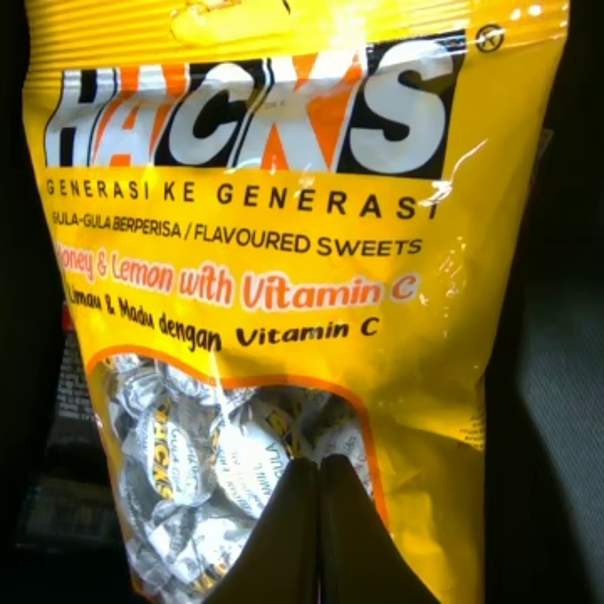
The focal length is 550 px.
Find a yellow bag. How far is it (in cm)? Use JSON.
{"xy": [267, 220], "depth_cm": 9.4}
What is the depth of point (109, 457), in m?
0.124
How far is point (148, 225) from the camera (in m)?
0.102
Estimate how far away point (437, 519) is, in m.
0.110
